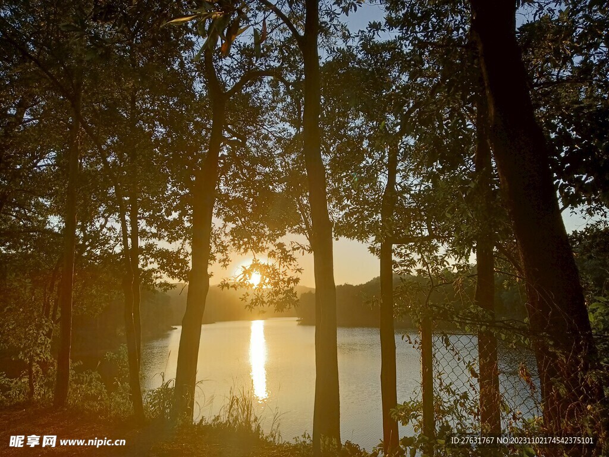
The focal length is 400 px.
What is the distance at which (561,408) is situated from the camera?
117 inches

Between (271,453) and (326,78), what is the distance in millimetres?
6509

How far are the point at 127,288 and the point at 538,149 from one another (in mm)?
8616

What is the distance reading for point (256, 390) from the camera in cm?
2430

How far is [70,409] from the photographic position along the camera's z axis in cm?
877

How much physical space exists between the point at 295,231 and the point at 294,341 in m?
50.9

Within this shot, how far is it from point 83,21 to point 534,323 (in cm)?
585

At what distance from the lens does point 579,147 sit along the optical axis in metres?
3.90

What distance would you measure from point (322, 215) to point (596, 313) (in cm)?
387

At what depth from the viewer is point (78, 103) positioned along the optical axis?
9.43 meters

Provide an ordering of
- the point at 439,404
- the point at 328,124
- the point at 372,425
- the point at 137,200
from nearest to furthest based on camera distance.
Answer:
the point at 439,404 < the point at 328,124 < the point at 137,200 < the point at 372,425

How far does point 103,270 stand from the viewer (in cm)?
1192

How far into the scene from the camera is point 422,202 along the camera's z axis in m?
7.07

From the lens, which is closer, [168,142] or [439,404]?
[439,404]

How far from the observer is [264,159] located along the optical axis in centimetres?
1094

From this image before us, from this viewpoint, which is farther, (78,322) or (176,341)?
(176,341)

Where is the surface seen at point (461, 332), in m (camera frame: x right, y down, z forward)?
(1.39, 0.92, 3.57)

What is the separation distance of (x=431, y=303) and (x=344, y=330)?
204 ft

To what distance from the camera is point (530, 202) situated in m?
3.36

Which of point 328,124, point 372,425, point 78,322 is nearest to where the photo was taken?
point 328,124

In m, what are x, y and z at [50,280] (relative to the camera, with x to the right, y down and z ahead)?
(-8.73, 1.79, 13.87)

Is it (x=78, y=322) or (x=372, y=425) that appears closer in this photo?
(x=372, y=425)

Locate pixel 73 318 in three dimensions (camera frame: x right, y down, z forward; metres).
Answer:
(-18.08, 7.05, 31.61)
